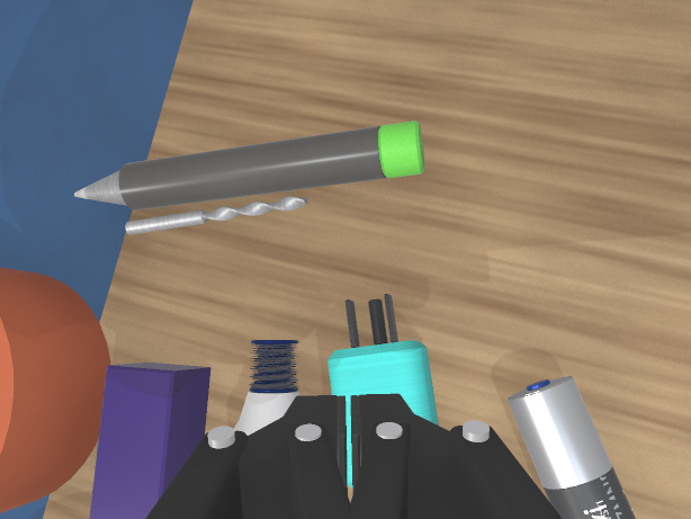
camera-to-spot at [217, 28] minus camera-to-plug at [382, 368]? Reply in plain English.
The offset in depth of the spot at [217, 28] relative to the plug at [382, 368] is 6 centimetres.
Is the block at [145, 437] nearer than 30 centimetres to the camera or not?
Yes.
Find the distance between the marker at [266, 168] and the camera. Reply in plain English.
Seen from the camera, the marker at [266, 168] lies at a depth of 20 centimetres.
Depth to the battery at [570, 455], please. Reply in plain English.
The battery at [570, 455] is at a depth of 16 centimetres.
